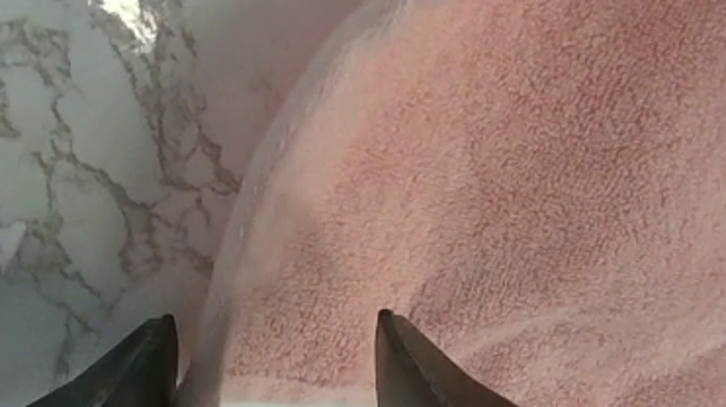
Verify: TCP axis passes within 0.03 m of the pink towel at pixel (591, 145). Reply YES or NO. NO
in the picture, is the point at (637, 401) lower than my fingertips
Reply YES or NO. YES
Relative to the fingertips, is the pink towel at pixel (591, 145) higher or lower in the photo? higher
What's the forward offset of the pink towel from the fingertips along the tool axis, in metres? 0.049 m
